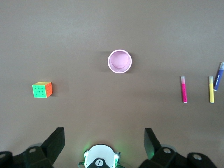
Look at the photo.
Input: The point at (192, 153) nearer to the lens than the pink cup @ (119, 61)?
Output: yes
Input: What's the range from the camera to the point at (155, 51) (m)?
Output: about 0.593 m
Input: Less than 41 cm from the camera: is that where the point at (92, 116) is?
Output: no
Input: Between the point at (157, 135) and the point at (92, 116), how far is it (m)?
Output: about 0.351 m
